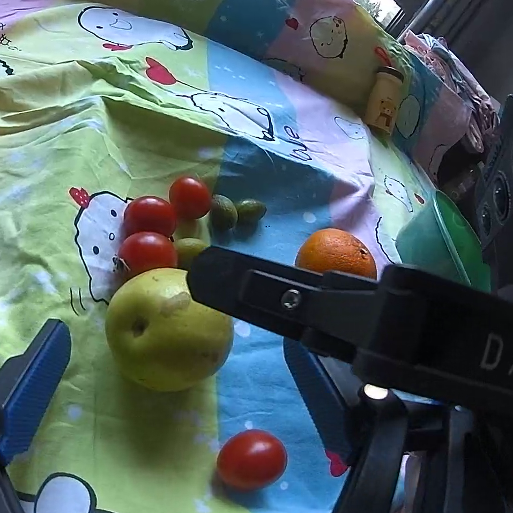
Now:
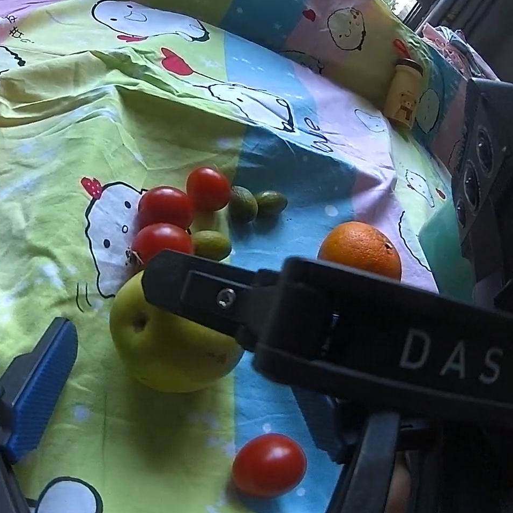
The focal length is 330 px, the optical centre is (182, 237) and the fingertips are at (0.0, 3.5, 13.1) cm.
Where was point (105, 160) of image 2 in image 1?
[92, 170]
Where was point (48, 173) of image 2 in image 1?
[37, 183]
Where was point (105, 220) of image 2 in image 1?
[94, 228]
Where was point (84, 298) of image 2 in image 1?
[78, 302]
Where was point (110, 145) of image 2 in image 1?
[96, 155]
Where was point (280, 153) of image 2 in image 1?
[259, 162]
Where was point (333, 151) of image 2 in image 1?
[312, 160]
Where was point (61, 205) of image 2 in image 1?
[51, 214]
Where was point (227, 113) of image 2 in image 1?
[208, 123]
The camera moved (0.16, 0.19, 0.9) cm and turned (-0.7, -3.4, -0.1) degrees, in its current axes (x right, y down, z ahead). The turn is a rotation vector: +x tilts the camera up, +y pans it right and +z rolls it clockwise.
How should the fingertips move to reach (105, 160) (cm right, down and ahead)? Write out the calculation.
Same point in image 1: (92, 170)
Lens distortion: small
With the camera's turn undone = (92, 170) rotated by (0.7, 3.4, 0.1) degrees = (113, 167)
Parallax in x = 113 - 105 = 8 px, too small to triangulate
Depth by eye ~ 17.3 cm
Right of the camera ~ -4.2 cm
Down from the camera ~ -4.2 cm
From the fingertips = (right, down, depth) - fingertips = (-4.2, -4.2, 17.3) - (0.0, 3.5, 13.1) = (-4.2, -7.7, 4.2) cm
Would the fingertips close on that exact spot? no
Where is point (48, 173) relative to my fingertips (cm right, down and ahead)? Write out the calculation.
Same point in image 1: (37, 183)
Lens distortion: too large to triangulate
Depth by eye ~ 16.3 cm
Right of the camera ~ -7.2 cm
Down from the camera ~ -3.4 cm
From the fingertips = (right, down, depth) - fingertips = (-7.2, -3.4, 16.3) - (0.0, 3.5, 13.1) = (-7.2, -6.9, 3.2) cm
Would the fingertips close on that exact spot? no
